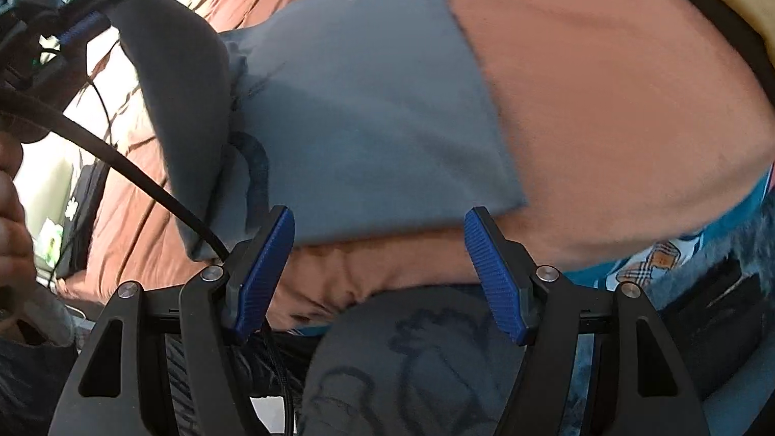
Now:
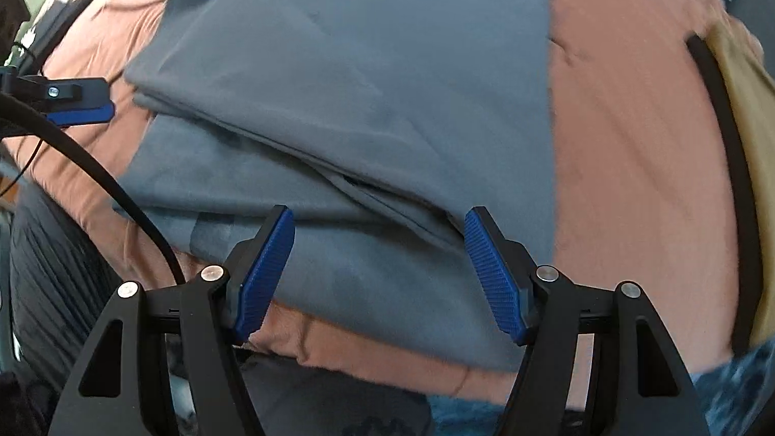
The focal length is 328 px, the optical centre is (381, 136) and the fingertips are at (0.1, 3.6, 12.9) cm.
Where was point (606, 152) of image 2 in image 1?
[522, 28]
